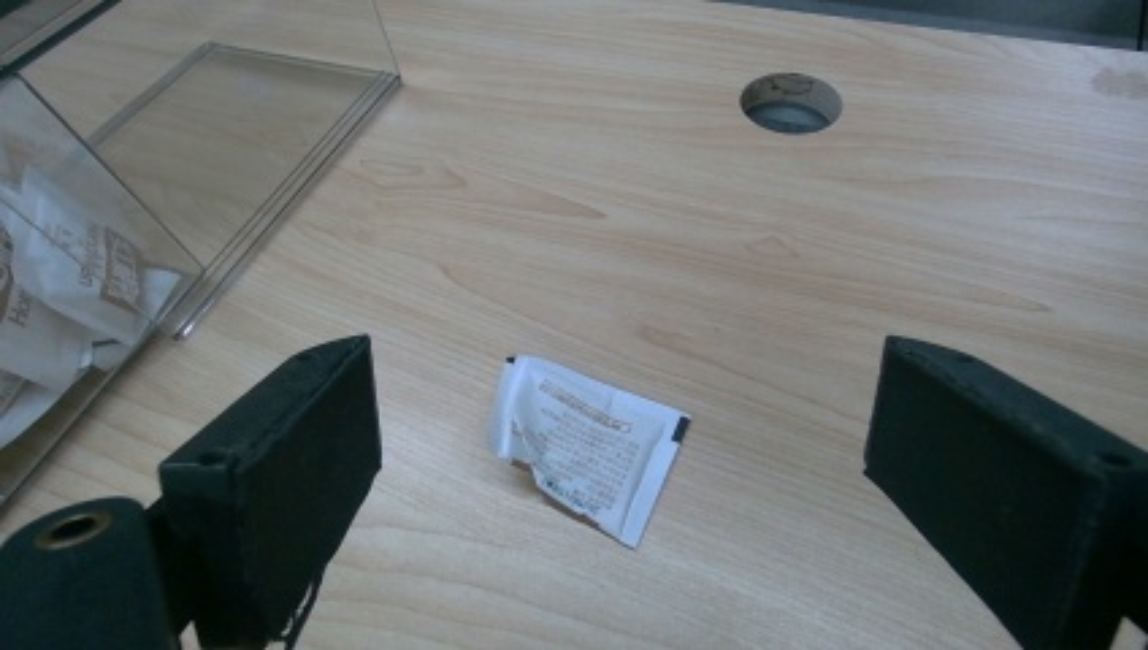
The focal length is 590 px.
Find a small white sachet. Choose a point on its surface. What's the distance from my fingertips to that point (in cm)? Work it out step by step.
Where the fingertips would meet: at (619, 369), depth: about 11.2 cm
Small white sachet: at (588, 448), depth: about 19.8 cm
Ahead = object depth - fingertip depth = 19.8 - 11.2 = 8.6 cm
Right of the fingertips: about -0.3 cm
Down from the fingertips: about 3.3 cm
Distance = sqrt(ahead^2 + right^2 + down^2) = sqrt(8.6^2 + (-0.3)^2 + 3.3^2) = 9.2 cm
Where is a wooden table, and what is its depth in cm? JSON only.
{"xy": [843, 272], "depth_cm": 23.6}
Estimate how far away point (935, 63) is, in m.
0.30
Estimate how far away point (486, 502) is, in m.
0.20
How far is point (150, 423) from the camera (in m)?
0.23
